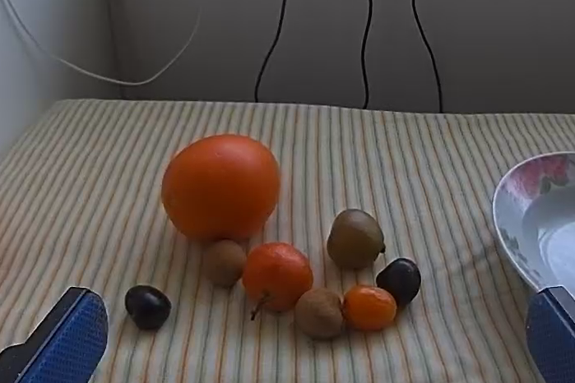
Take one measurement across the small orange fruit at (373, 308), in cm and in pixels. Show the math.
True span ≈ 2.8 cm
Endpoints: (342, 308), (396, 308)
Span in the image = 396 - 342 = 54 px
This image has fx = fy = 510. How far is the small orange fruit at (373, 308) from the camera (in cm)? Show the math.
Depth = focal length × true span / span in the image = 510 × 2.8 / 54 = 26.4 cm
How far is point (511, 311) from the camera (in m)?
0.265
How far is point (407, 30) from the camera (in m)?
0.573
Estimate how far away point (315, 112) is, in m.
0.440
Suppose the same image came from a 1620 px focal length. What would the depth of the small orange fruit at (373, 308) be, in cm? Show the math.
Depth = focal length × true span / span in the image = 1620 × 2.8 / 54 = 84.0 cm
